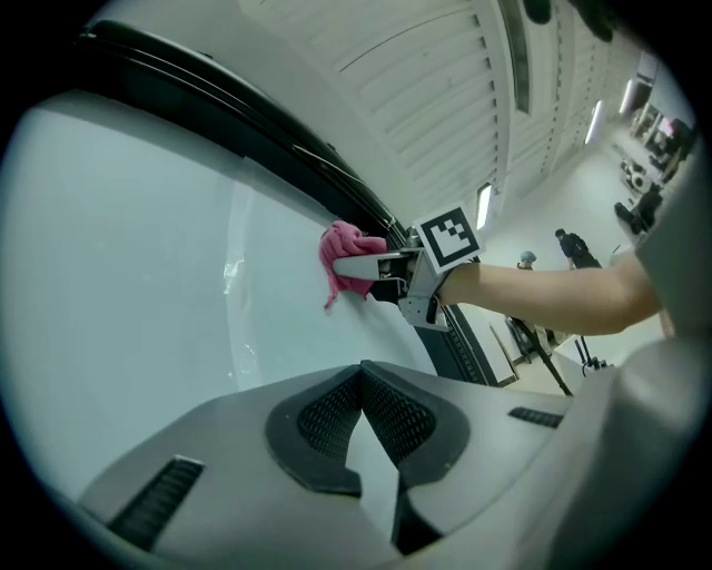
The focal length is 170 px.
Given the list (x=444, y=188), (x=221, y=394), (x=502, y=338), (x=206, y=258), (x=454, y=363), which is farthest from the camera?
(x=502, y=338)

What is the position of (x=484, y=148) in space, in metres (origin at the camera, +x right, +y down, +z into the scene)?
(1.656, -1.775, 1.541)

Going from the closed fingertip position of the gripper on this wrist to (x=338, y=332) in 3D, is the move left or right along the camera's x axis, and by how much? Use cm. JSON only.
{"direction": "left", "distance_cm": 3.2}

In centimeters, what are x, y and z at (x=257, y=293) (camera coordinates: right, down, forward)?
(-9.1, 1.0, 13.7)

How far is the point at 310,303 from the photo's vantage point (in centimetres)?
18.5

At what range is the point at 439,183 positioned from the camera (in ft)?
6.27

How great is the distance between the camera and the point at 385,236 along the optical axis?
522 mm

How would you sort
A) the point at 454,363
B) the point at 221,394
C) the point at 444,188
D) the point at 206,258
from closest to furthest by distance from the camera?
the point at 221,394 < the point at 206,258 < the point at 454,363 < the point at 444,188

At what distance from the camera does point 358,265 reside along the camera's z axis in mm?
219

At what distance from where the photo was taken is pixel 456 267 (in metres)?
0.19

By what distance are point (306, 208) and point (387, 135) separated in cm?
151.2

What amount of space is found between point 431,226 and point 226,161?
1.019ft

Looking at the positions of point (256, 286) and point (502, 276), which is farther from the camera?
point (502, 276)

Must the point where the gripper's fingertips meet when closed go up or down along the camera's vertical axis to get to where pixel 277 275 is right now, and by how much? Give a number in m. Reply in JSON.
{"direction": "up", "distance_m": 0.061}

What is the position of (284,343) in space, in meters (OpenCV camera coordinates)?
(-0.064, 0.052, 0.131)

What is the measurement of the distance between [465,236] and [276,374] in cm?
22.1

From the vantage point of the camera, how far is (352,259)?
0.729 ft

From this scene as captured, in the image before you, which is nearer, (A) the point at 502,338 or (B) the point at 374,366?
(B) the point at 374,366

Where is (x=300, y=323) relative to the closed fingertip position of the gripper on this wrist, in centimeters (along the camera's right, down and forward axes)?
(-6.5, -1.3, 4.8)

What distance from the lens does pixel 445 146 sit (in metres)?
1.45

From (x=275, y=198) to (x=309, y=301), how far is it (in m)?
0.19

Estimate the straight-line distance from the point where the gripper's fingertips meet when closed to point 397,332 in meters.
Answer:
0.23

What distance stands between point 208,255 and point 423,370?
15.47 inches

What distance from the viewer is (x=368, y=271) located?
213 millimetres

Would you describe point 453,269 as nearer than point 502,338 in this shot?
Yes

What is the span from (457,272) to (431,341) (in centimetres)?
26.3

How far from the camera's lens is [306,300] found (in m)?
0.18
